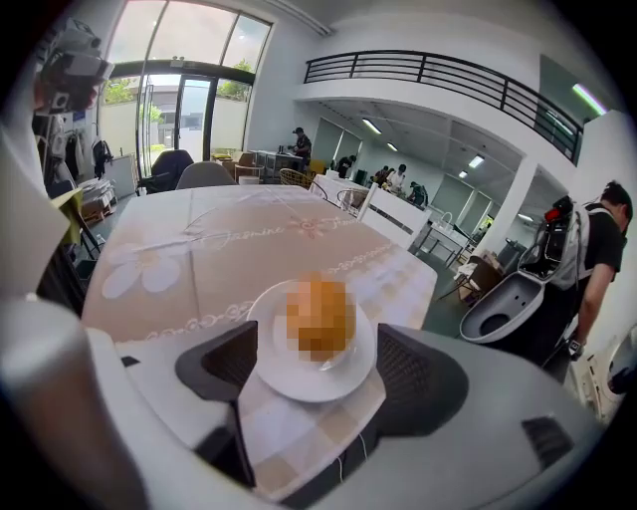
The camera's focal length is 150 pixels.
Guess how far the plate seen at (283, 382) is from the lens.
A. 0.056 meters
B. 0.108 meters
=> B
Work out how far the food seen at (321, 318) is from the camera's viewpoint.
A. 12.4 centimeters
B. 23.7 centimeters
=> A
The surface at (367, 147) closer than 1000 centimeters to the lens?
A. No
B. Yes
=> B
